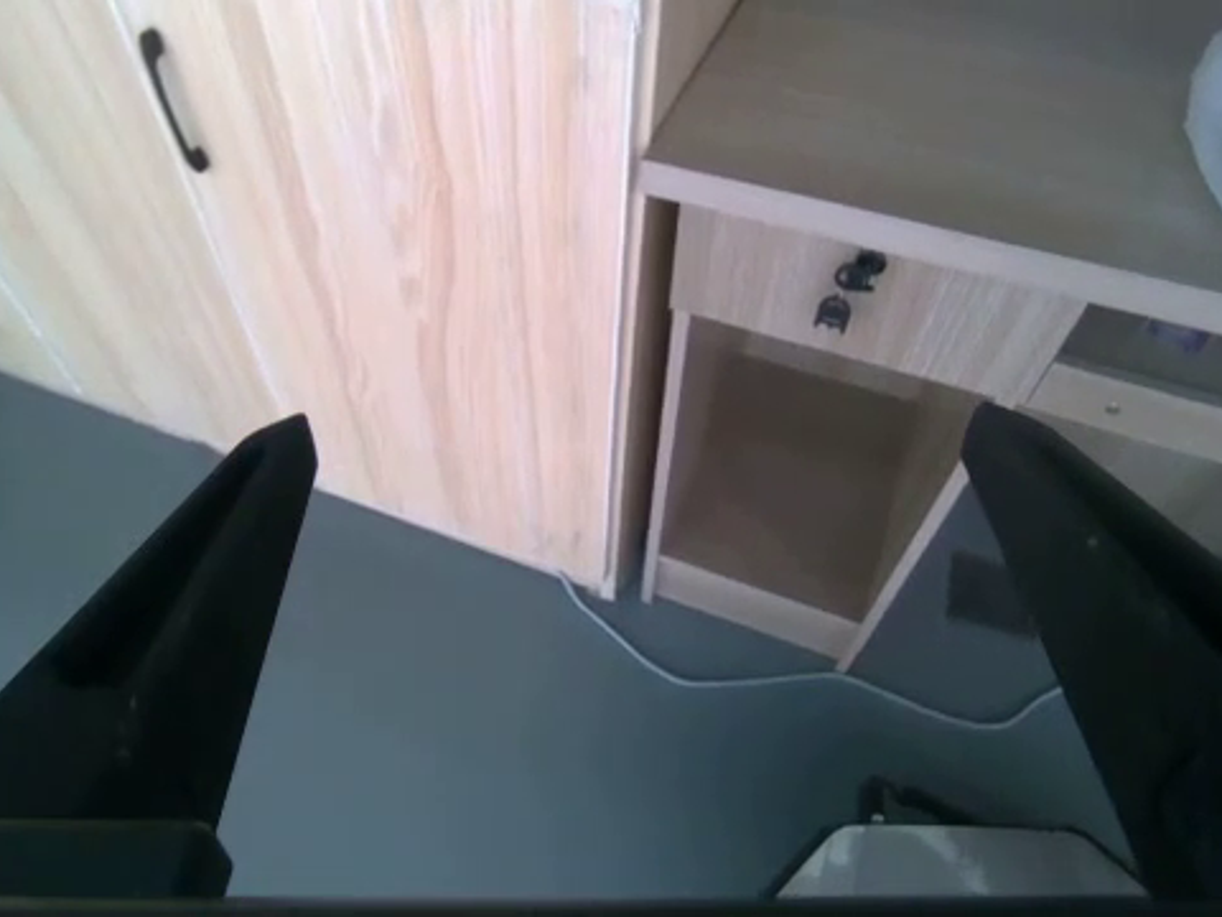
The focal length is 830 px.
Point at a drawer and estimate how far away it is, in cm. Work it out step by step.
Pixel: (961, 329)
Endpoints: (675, 259), (1053, 354)
Size in the image = sqrt((1053 - 675)**2 + (354 - 259)**2) = 390 px
Real size ~ 29.4 cm
Distance = focal length * real size / size in the image = 830 * 29.4 / 390 = 62.6 cm
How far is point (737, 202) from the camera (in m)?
0.603
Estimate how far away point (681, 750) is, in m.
1.065
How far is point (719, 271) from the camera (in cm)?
67.3
